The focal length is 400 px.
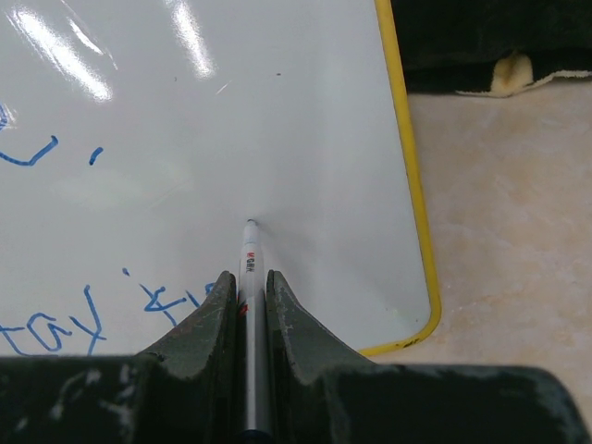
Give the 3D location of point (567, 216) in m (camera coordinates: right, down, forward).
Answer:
(0.192, -0.004, 0.295)

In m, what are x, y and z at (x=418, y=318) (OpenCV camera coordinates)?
(0.072, 0.057, 0.243)

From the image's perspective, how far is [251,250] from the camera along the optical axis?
165mm

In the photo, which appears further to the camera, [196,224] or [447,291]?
[447,291]

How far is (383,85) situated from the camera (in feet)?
0.588

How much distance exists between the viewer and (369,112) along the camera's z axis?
18.4 centimetres

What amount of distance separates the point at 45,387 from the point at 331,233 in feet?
0.611

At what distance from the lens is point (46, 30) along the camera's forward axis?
0.158m

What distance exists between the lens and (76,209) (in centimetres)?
19.7

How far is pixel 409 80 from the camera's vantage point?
35.4cm

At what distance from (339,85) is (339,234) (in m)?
0.076

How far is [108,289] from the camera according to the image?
221 millimetres

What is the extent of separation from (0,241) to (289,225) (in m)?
0.155

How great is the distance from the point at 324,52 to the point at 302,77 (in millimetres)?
14

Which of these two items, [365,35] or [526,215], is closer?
[365,35]

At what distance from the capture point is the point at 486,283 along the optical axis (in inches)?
11.23

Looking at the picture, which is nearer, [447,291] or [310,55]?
[310,55]
